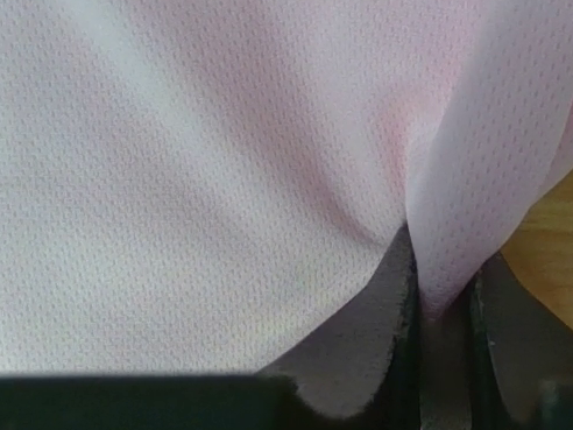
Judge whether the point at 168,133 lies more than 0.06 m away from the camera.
Yep
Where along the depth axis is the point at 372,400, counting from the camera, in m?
About 0.071 m
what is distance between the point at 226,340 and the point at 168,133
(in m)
About 0.046 m
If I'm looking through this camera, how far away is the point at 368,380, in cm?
About 8.0 cm
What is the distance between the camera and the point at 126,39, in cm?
About 14.2 cm
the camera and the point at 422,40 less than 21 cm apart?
Yep
